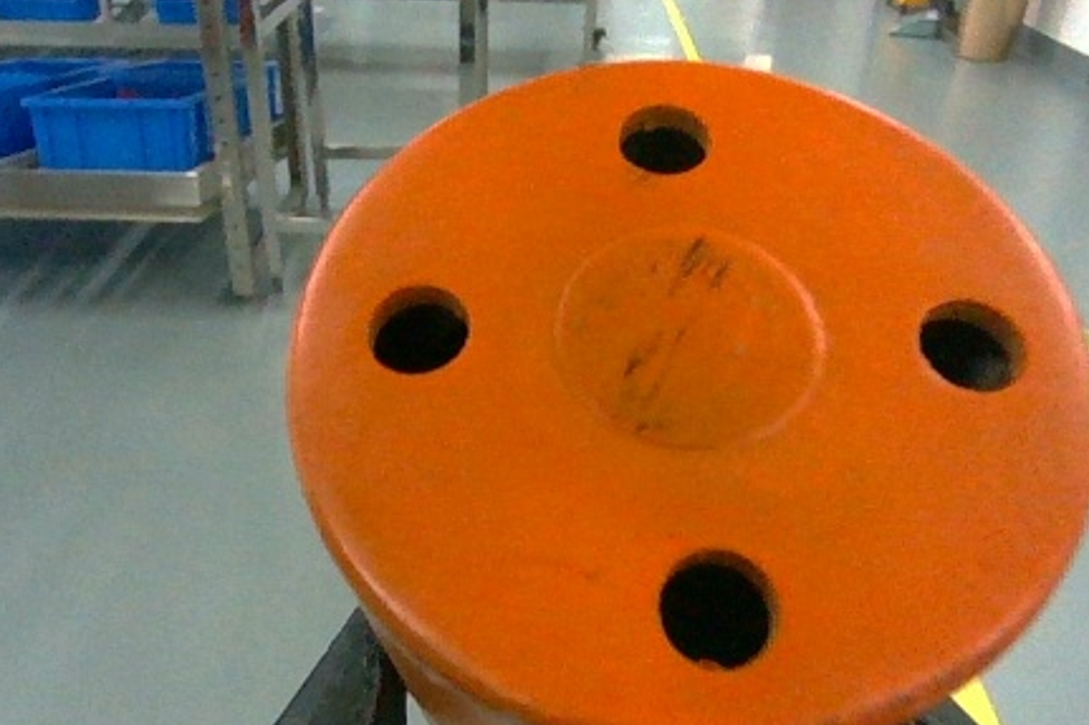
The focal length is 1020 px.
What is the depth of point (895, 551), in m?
0.066
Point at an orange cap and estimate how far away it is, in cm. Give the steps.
Position in the image: (685, 420)
Edge pixels: (357, 589), (1030, 235)
Apparent size = sqrt((1030 - 357)^2 + (589 - 235)^2) = 760 px
True size: about 4.9 cm
Distance = focal length * true size / apparent size = 1020 * 4.9 / 760 = 6.6 cm
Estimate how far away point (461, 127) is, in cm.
6.8
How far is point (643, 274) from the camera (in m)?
0.066
